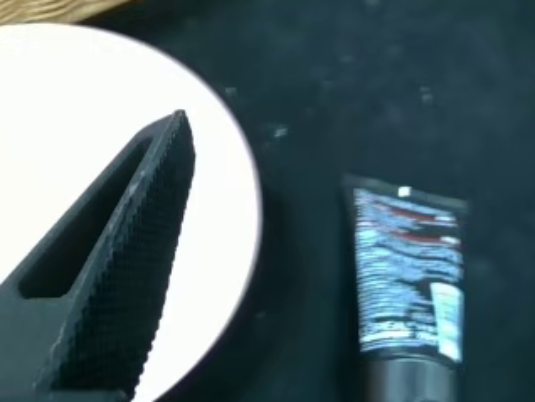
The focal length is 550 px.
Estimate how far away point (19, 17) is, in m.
0.257
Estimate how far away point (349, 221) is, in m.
0.290
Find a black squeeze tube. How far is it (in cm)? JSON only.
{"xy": [406, 219], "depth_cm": 29.5}
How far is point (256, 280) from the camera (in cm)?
26.3
